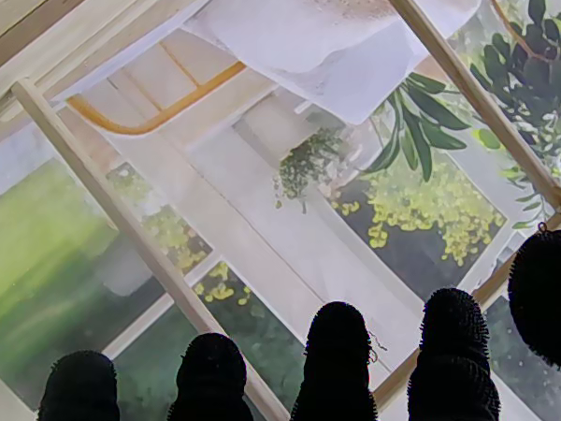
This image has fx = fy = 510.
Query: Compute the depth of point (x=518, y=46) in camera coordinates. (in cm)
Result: ~68 cm
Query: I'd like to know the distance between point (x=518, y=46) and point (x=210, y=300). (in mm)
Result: ~536 mm
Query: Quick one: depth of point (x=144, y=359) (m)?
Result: ~0.49 m
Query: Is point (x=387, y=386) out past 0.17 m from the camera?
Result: Yes
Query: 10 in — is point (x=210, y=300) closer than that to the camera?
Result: No
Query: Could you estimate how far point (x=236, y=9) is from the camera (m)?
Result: ~0.61 m
